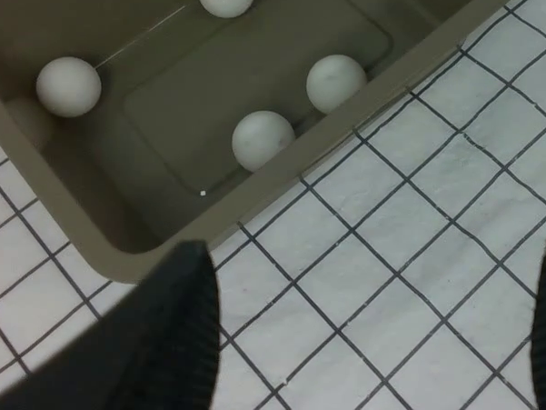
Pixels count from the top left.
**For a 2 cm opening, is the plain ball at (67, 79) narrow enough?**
Nope

